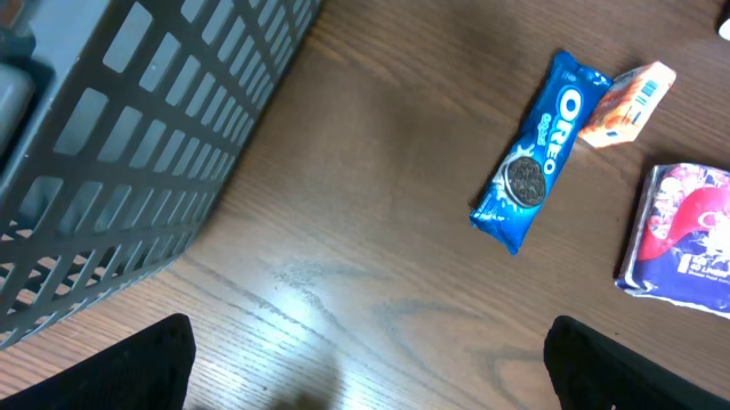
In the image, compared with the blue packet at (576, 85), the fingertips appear lower.
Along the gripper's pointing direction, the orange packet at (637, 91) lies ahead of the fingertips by 263 mm.
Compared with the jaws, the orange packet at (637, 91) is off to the right.
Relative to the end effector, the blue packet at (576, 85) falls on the right.
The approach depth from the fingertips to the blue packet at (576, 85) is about 295 mm.
